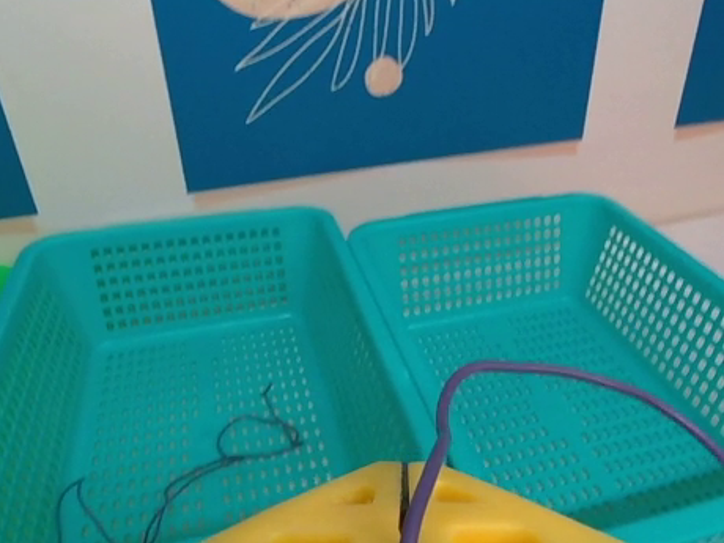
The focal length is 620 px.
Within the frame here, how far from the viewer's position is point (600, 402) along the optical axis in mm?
492

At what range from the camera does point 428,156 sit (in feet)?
2.024

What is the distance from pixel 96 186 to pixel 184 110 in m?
0.101

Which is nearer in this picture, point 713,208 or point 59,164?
point 59,164

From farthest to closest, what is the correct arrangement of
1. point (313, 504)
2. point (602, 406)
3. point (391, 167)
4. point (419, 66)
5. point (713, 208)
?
point (713, 208), point (391, 167), point (419, 66), point (602, 406), point (313, 504)

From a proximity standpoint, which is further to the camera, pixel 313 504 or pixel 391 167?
pixel 391 167

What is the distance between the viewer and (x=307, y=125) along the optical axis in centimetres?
56.7

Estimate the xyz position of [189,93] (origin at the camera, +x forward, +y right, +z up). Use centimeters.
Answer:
(52.5, -14.4, 14.9)

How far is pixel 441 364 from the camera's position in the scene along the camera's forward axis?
53.9 cm

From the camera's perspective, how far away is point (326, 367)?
0.518m

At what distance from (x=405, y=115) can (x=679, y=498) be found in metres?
0.393

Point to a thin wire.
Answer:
(586, 380)

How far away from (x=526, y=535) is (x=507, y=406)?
0.441 meters

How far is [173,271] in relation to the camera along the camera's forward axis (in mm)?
570

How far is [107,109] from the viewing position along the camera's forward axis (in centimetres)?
51.3

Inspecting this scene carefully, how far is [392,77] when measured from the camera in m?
0.566

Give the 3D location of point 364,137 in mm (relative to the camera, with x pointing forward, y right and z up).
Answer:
(588, 3, 127)

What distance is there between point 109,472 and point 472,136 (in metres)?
0.439
